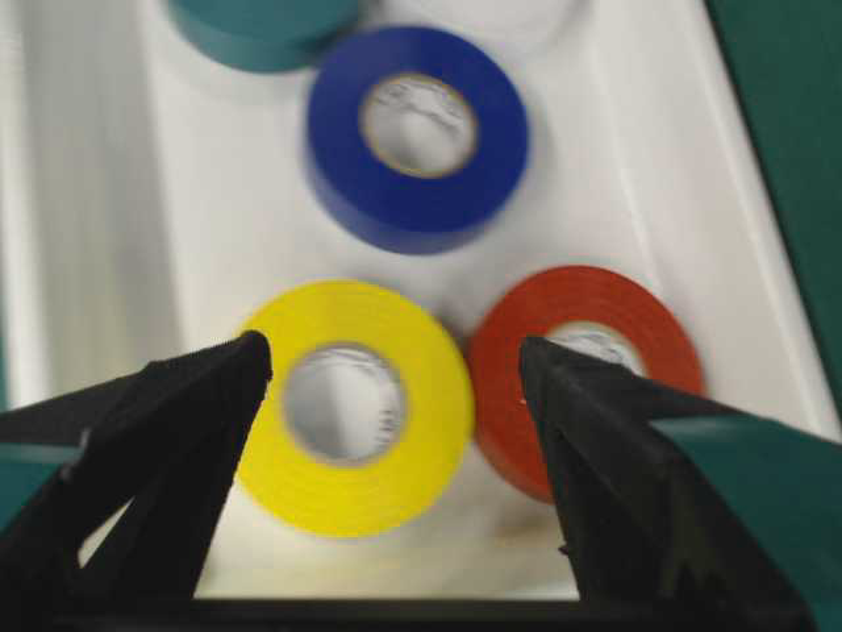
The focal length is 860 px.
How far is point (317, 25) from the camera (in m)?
0.280
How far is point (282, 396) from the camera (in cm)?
24.4
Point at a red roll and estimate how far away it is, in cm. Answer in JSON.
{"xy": [586, 306], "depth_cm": 26.7}
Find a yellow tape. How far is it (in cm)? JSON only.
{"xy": [329, 499], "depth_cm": 23.6}
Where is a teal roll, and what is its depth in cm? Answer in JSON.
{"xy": [258, 36], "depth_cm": 27.6}
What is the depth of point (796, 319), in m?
0.256
